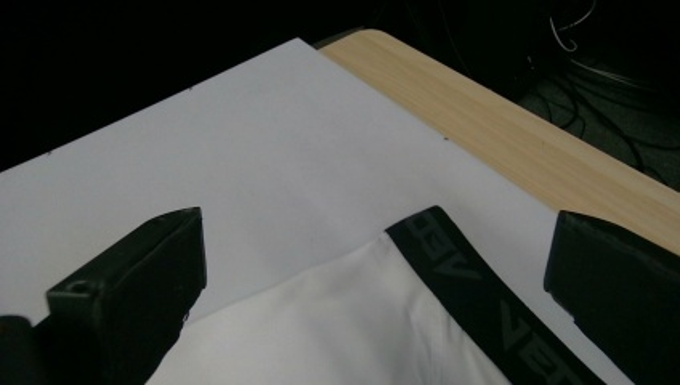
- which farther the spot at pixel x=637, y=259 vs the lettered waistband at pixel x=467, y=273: lettered waistband at pixel x=467, y=273
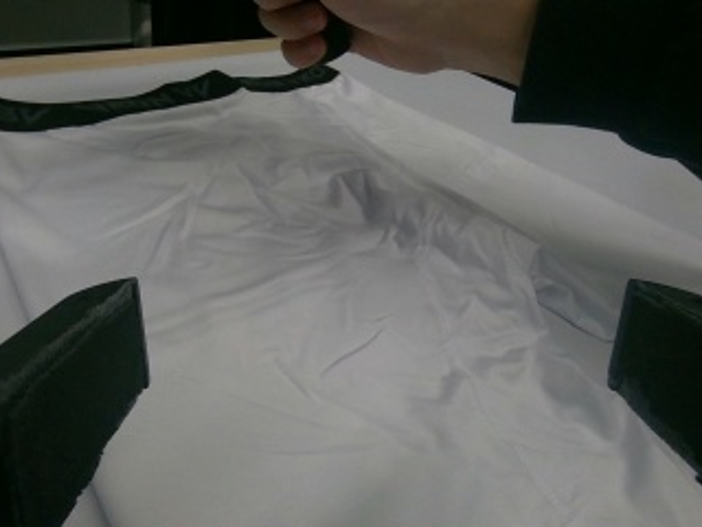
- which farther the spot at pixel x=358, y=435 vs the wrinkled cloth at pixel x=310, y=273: wrinkled cloth at pixel x=310, y=273
